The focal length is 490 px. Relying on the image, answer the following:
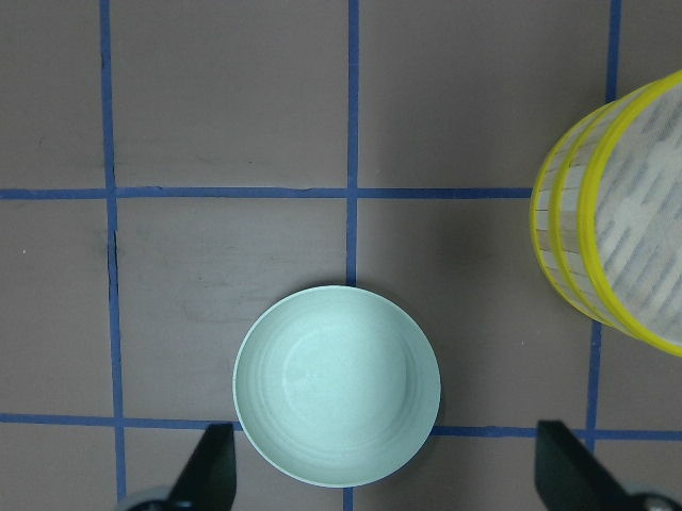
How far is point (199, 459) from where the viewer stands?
0.412 feet

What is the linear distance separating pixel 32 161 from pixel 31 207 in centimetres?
4.6

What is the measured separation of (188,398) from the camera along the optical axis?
50.8 centimetres

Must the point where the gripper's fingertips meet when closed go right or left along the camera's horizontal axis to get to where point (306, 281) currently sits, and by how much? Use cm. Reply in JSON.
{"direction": "left", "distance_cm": 5.1}

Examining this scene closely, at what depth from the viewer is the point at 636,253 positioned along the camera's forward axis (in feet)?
1.27

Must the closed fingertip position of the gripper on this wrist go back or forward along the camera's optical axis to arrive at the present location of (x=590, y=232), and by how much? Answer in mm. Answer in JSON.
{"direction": "forward", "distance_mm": 190}

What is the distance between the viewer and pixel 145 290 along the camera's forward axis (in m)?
0.50

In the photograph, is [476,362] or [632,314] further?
[476,362]

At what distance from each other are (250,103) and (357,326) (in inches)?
9.50

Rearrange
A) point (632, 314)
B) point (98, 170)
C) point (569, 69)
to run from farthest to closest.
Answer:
point (98, 170)
point (569, 69)
point (632, 314)

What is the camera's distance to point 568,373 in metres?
0.49

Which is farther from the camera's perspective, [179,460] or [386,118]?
[179,460]

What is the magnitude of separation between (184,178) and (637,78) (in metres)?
0.44

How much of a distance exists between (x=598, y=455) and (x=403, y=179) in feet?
1.11

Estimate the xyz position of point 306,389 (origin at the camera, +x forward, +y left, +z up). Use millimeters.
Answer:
(498, 40, -136)

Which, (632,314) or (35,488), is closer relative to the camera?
(632,314)

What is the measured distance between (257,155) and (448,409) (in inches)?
12.42

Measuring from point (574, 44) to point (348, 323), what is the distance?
0.34m

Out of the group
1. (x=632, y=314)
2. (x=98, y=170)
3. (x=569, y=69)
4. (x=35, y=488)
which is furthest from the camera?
(x=35, y=488)

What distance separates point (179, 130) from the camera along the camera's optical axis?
0.48 meters

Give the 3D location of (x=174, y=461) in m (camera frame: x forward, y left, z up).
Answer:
(0.515, 0.179, -0.217)

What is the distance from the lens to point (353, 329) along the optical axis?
49.0cm

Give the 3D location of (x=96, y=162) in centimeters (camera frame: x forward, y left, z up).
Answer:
(49.0, 24.8, 9.2)

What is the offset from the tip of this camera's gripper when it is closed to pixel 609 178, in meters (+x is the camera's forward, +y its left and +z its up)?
(0.221, -0.192, 0.118)

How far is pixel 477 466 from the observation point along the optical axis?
1.638ft

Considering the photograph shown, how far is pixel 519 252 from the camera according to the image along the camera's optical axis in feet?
1.57

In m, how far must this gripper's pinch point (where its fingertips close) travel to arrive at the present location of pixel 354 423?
0.35
